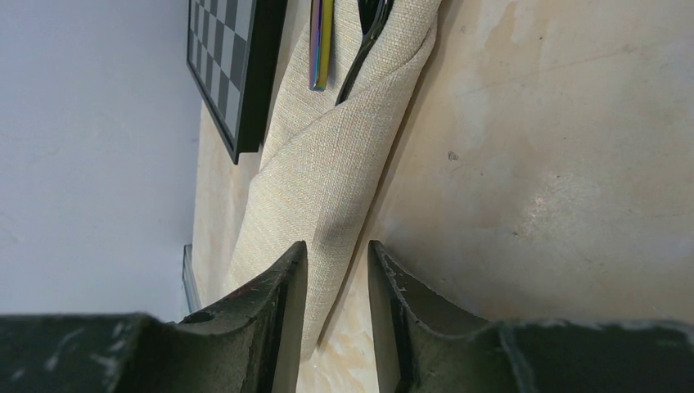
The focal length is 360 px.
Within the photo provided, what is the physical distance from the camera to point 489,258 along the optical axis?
0.106 m

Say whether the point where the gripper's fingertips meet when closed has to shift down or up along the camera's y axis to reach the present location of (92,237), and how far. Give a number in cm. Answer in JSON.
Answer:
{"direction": "down", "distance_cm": 4.2}

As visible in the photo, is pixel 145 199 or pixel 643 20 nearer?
pixel 643 20

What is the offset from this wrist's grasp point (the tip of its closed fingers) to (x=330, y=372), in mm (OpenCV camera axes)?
(-5, 74, 44)

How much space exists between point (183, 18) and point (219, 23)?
0.758ft

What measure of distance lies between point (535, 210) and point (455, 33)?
6.3 cm

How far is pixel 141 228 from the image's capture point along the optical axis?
61.1 centimetres

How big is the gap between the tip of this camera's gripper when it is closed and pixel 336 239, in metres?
0.006

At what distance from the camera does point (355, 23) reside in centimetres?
14.4

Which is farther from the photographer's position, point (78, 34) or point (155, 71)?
point (155, 71)

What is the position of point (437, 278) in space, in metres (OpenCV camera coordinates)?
(0.032, 0.028, 0.124)

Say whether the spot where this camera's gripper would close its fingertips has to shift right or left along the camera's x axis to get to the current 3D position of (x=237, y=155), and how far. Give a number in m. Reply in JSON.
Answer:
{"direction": "left", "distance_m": 0.079}

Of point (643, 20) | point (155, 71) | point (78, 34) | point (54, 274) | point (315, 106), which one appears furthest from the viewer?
point (54, 274)

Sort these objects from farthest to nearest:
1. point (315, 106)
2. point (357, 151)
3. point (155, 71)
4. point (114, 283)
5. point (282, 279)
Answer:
point (114, 283) → point (155, 71) → point (315, 106) → point (357, 151) → point (282, 279)

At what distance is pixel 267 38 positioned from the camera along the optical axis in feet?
0.774

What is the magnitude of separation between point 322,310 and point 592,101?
0.457ft

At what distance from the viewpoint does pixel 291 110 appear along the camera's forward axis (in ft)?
0.610

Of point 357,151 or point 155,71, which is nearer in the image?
point 357,151

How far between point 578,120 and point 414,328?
6.3 centimetres

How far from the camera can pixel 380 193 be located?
15.1 cm

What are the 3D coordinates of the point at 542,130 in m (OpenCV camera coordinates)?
(0.051, -0.018, 0.091)

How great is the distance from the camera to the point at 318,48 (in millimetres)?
159

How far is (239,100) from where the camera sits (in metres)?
0.259

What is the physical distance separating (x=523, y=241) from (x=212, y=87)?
0.326 metres

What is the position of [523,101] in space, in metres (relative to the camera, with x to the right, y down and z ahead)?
(0.048, -0.026, 0.096)

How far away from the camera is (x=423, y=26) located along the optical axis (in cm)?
11.3

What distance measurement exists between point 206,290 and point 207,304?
0.072 ft
